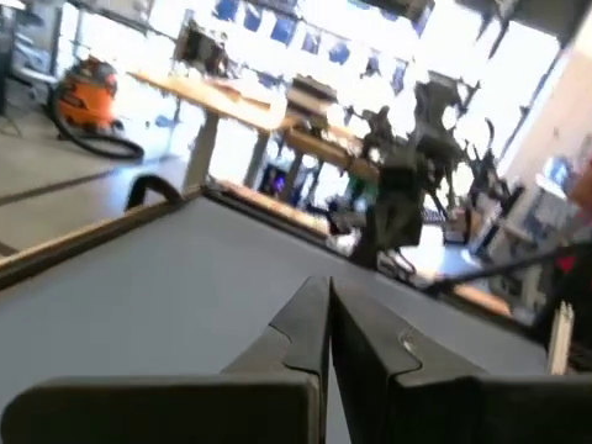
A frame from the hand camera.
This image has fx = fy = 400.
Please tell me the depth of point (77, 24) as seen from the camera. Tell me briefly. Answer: Relative to the camera, point (77, 24) sits at a depth of 141.9 in.
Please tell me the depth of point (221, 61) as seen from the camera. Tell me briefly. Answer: Relative to the camera, point (221, 61) sits at a depth of 130.7 in.
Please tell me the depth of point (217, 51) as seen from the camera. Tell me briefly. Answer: Relative to the camera, point (217, 51) sits at a depth of 129.5 in.
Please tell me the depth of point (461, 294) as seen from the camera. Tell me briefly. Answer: Relative to the camera, point (461, 294) sits at a depth of 34.6 in.
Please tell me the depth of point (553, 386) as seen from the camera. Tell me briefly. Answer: Relative to the camera, point (553, 386) sits at a depth of 1.4 in.
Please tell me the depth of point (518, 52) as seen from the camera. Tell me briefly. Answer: Relative to the camera, point (518, 52) sits at a depth of 122.4 in.
